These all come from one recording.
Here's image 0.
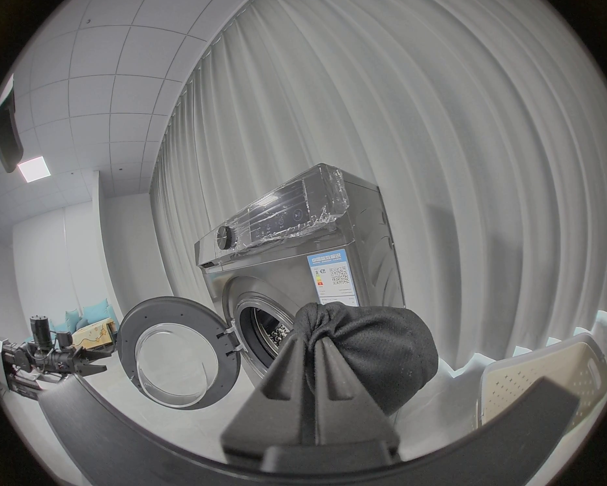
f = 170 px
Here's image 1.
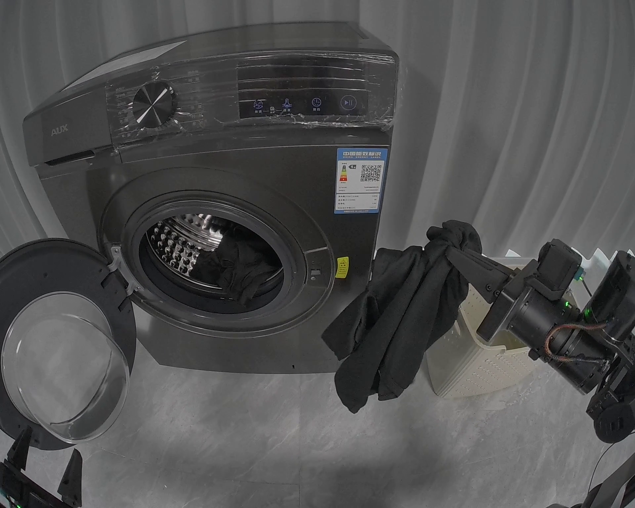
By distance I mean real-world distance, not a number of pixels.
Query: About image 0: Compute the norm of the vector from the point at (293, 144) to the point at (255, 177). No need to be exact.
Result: 28 cm
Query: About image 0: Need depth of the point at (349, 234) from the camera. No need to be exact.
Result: 24 cm
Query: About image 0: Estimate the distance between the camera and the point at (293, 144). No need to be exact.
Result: 81 cm
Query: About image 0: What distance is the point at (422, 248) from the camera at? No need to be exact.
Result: 54 cm
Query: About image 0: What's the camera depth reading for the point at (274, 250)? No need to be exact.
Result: 32 cm
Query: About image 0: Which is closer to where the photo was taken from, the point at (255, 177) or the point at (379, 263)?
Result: The point at (379, 263)
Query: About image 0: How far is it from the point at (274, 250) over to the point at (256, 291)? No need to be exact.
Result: 15 cm
